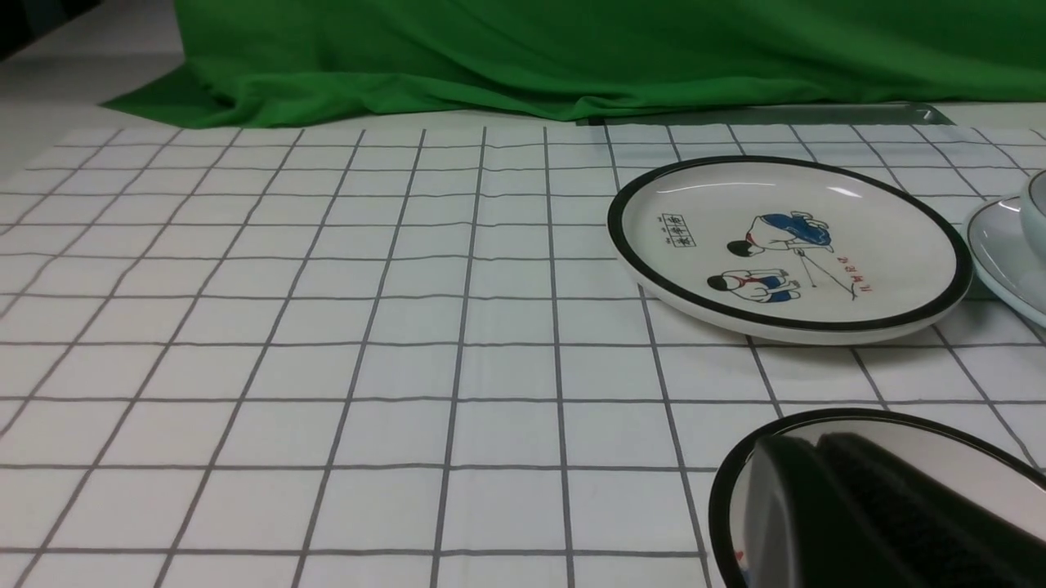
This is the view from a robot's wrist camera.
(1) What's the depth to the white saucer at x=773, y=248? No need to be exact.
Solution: 422 mm
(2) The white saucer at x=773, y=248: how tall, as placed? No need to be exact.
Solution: 23 mm
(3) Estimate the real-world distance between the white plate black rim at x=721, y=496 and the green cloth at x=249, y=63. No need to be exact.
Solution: 535 mm
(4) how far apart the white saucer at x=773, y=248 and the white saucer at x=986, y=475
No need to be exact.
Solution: 209 mm
